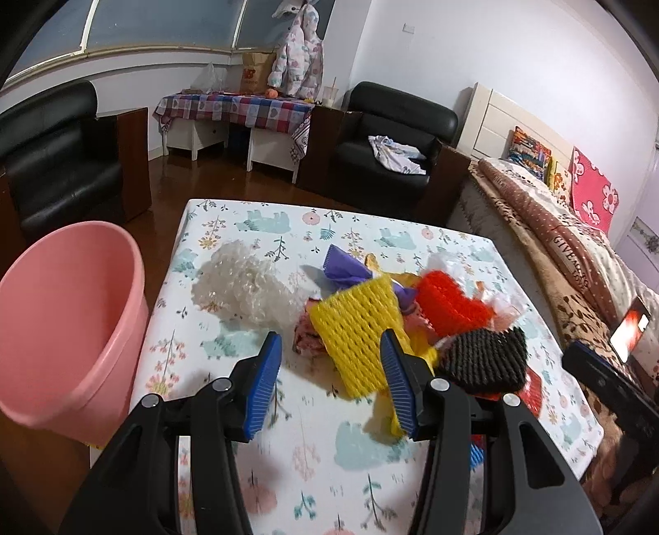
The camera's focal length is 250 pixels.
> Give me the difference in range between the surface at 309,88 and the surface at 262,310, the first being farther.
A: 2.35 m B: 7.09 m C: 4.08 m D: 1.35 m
D: 1.35 m
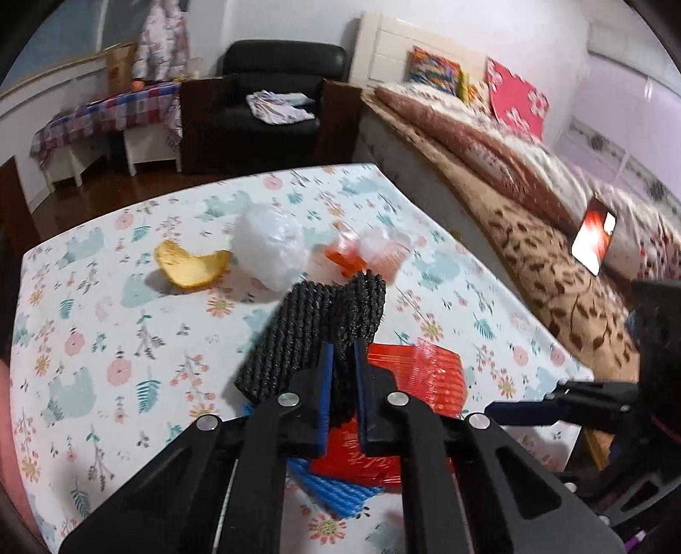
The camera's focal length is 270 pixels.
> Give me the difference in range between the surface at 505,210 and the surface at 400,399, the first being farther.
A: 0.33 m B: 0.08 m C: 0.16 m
A: 0.33 m
